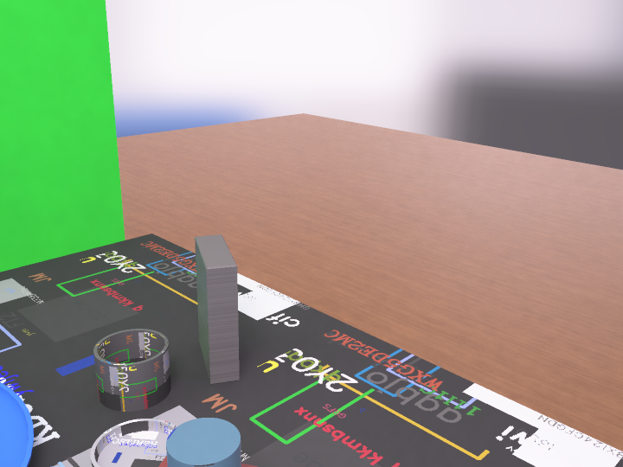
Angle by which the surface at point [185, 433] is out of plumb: 90 degrees
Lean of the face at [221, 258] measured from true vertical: 90 degrees
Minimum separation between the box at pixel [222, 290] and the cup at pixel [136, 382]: 2.6 centimeters
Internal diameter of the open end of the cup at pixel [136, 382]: 4.4 centimeters
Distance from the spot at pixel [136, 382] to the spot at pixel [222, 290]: 8.0 centimeters
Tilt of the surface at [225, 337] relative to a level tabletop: 90 degrees
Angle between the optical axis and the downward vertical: 70 degrees
